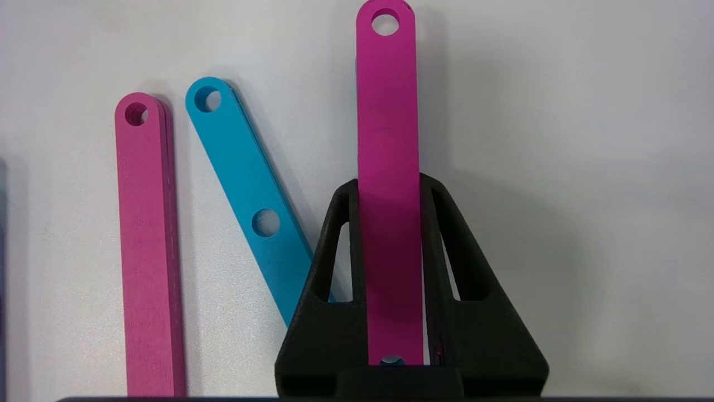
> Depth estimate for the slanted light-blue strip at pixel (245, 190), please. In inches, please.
5.1 inches.
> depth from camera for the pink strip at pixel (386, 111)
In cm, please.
12.0 centimeters.
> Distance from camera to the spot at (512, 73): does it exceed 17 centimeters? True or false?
False.
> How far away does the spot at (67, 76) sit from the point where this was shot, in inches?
5.8 inches.
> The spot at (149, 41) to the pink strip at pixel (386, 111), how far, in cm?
10.4 centimeters.
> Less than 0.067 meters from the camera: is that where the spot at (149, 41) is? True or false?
False.
